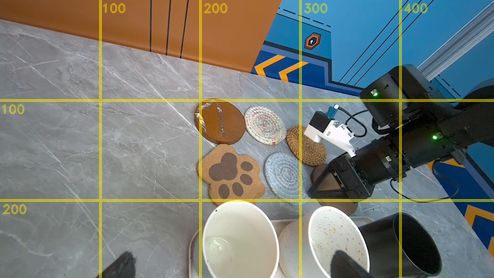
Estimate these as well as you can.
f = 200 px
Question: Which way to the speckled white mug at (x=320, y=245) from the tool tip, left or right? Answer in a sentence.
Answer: Compared with the jaws, the speckled white mug at (x=320, y=245) is off to the right.

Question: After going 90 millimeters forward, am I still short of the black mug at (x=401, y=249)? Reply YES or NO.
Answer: YES

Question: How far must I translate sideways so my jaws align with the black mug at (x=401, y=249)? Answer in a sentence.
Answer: Laterally, the black mug at (x=401, y=249) lies away from the gripper tips by 234 millimeters right.

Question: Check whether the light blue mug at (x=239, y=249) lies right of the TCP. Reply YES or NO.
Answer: YES

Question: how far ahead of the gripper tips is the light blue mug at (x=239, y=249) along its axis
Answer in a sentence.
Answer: Ignoring sideways offset, the light blue mug at (x=239, y=249) is ahead of the fingertips along the gripper's pointing direction by 128 millimeters.

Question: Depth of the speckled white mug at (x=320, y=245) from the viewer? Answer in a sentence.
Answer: In this image, the depth of the speckled white mug at (x=320, y=245) is roughly 329 millimeters.

